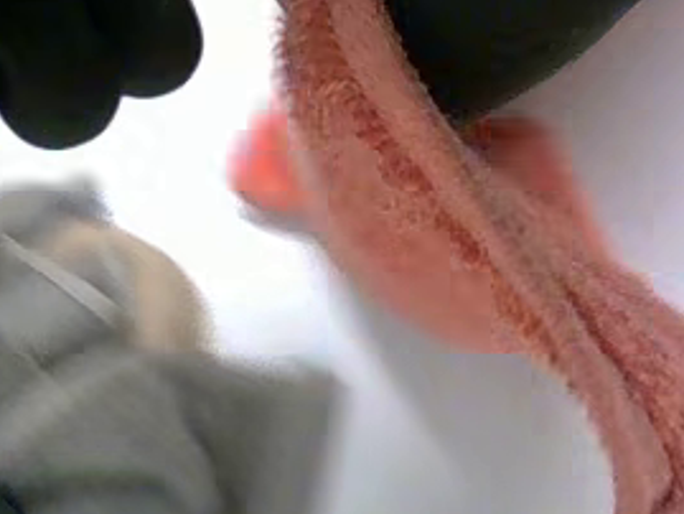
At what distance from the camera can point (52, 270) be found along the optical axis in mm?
400

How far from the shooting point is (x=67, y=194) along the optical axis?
49.8 cm

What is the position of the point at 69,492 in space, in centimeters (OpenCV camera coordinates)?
(-8.7, 7.5, 31.6)

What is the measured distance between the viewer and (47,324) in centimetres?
37.1

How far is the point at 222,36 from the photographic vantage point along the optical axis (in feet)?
1.769

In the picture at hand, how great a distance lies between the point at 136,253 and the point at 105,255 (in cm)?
1.5

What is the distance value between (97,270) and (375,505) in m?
0.150

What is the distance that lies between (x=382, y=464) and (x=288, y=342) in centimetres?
6.0

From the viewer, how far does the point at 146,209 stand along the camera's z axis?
0.483 meters

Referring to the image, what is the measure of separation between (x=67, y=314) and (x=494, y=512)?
0.171 metres

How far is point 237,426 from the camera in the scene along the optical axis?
0.344 m

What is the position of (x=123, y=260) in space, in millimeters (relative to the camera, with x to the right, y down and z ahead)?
(-91, 2, 411)

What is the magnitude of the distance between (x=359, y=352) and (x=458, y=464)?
0.172 feet

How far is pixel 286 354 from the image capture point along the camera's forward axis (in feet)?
1.194

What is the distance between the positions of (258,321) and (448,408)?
84mm

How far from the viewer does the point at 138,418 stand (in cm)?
31.7

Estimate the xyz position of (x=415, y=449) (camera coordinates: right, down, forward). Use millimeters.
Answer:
(21, 59, 327)

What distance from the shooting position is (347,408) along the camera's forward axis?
34.2 cm
